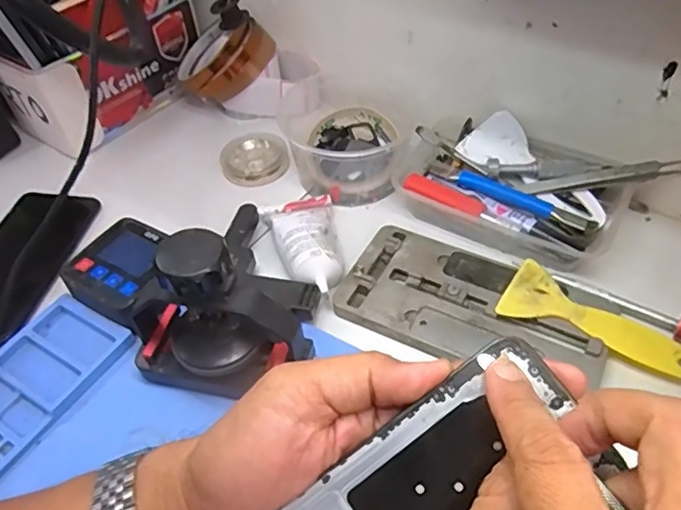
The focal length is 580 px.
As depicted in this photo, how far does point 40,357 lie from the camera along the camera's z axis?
390 millimetres

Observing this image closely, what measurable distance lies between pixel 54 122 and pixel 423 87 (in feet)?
1.137

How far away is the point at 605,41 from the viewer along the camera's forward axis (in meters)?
0.404

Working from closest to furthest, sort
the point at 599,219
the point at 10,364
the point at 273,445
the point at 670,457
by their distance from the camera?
the point at 670,457, the point at 273,445, the point at 10,364, the point at 599,219

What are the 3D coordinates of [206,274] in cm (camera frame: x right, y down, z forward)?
(-6.9, 1.0, 29.6)

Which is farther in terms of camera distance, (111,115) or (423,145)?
(111,115)

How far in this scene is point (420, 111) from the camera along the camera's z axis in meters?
0.530

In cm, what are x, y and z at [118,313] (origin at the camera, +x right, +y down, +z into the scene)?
(-14.7, 3.9, 38.1)

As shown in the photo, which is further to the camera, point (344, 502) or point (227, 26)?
point (227, 26)

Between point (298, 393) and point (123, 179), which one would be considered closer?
point (298, 393)

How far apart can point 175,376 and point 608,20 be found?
0.375m

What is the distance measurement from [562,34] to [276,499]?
37.3cm

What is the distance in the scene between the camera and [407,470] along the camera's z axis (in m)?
0.227

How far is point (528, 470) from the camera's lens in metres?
0.174

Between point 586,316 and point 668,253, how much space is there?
0.348 feet

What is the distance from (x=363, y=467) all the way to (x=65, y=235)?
1.259 ft

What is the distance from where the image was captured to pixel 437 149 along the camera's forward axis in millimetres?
499

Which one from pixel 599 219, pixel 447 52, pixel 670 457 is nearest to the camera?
pixel 670 457

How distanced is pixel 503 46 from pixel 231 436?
0.373 metres

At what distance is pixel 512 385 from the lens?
0.683 feet

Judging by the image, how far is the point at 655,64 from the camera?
39.4cm

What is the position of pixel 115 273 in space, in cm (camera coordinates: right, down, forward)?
(-15.7, 1.3, 40.2)

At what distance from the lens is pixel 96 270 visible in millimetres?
405
